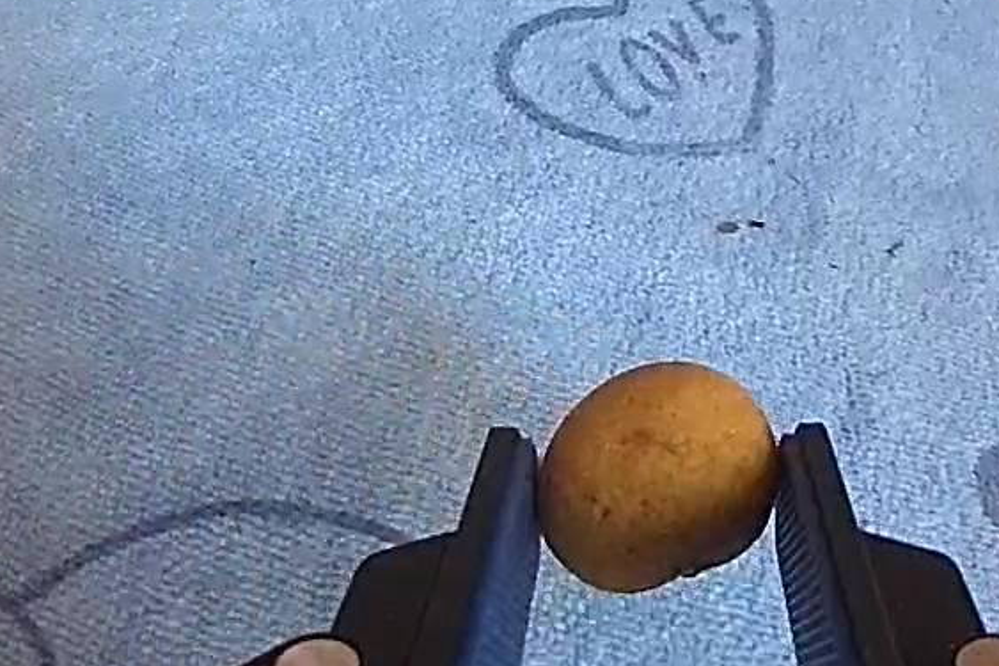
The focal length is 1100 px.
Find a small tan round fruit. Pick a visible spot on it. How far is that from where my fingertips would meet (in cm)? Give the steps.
Where the fingertips would meet: at (652, 463), depth ≈ 13.1 cm
Small tan round fruit: at (655, 475), depth ≈ 11.3 cm
Ahead = object depth - fingertip depth = 11.3 - 13.1 = -1.8 cm
Right of the fingertips ≈ 0.0 cm
Down from the fingertips ≈ -0.3 cm
Straight-line distance = √(ahead² + right² + down²) = √((-1.8)² + 0.0² + (-0.3)²) = 1.8 cm
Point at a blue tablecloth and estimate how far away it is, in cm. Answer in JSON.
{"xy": [137, 75], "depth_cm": 19.1}
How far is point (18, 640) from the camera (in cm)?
11.7
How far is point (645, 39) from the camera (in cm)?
24.4
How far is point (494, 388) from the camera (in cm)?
17.1
